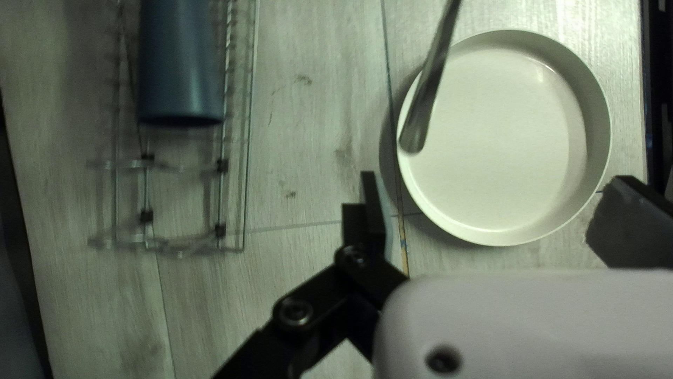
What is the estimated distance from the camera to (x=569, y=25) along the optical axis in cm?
45.8

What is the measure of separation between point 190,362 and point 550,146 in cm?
53.3

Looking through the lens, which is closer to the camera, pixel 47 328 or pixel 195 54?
pixel 195 54

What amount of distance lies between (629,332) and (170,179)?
18.78 inches

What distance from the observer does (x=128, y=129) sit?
46.3 centimetres

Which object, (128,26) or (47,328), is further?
(47,328)

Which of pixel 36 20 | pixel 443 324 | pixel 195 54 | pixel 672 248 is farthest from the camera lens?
pixel 36 20

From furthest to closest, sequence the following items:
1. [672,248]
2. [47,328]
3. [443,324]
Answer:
[47,328] → [672,248] → [443,324]

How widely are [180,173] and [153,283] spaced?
14.4cm

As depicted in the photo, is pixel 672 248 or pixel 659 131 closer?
pixel 672 248

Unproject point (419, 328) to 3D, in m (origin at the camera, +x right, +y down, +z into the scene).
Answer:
(0.016, 0.026, 0.070)

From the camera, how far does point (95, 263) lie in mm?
476

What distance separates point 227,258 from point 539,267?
0.40 meters

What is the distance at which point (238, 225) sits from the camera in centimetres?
47.4

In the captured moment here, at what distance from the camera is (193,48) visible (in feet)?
1.26

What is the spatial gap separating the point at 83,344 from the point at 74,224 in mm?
155

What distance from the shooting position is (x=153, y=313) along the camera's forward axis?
48.2cm

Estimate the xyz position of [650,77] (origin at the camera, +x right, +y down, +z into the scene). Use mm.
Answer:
(389, -138, 463)

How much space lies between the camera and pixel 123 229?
1.552ft

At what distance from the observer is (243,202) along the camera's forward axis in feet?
1.55

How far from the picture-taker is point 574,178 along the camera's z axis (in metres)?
0.47

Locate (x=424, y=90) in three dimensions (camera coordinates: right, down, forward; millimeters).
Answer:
(110, -120, 457)

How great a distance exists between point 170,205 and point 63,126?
0.16 metres
